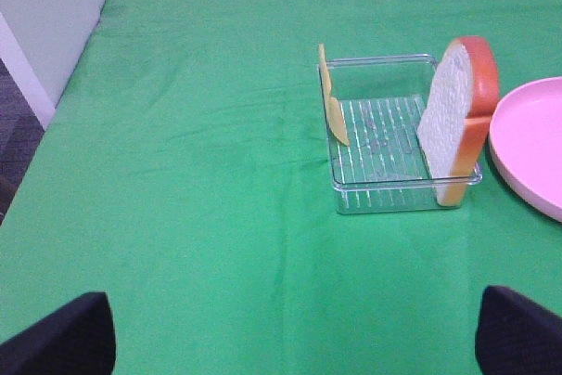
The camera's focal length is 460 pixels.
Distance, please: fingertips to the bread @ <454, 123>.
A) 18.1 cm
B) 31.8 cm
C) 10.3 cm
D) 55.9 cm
B) 31.8 cm
